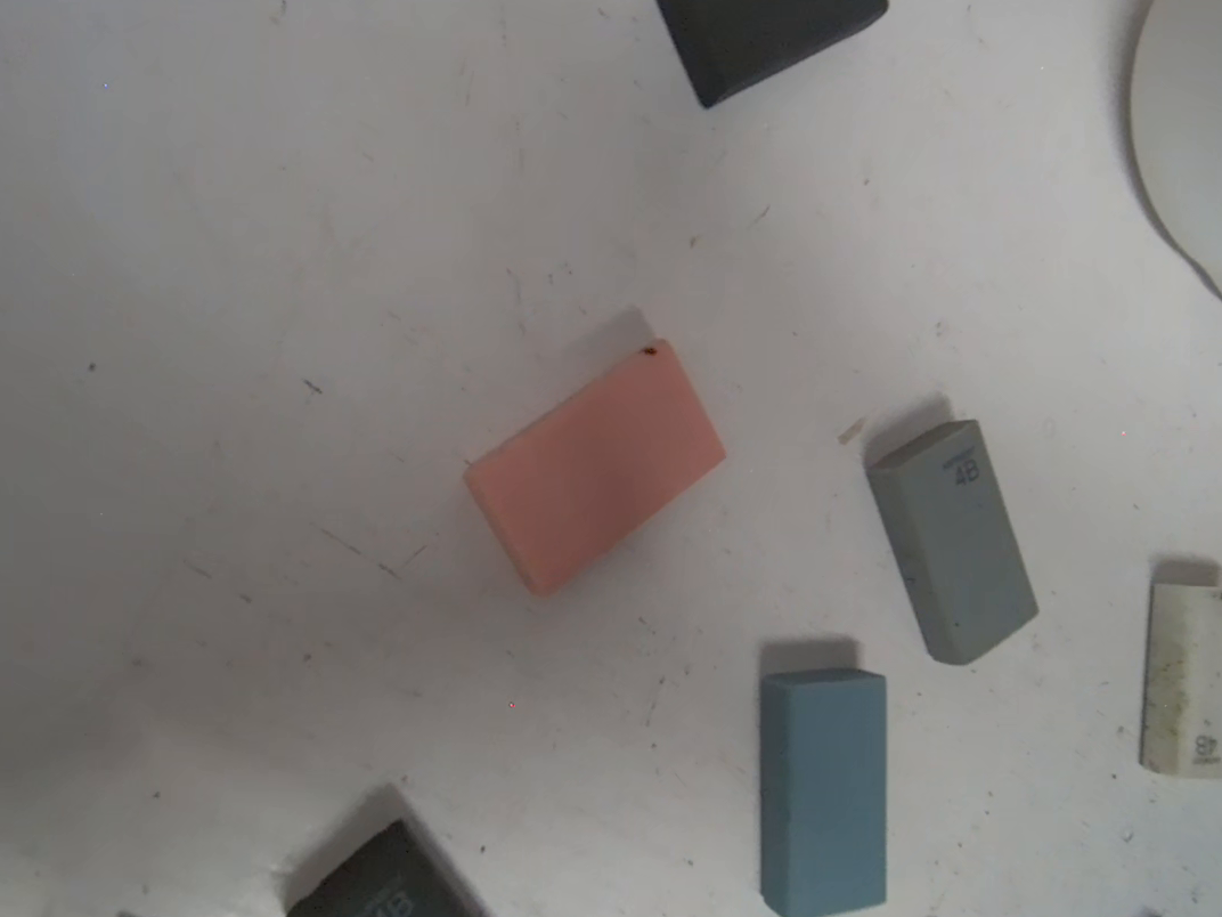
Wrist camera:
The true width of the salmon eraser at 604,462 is 25 mm.
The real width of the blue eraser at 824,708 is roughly 26 mm.
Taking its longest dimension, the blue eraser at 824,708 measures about 47 mm.
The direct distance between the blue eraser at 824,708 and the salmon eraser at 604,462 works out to 66 mm.
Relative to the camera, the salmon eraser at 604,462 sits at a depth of 139 mm.
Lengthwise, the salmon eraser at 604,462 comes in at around 45 mm.
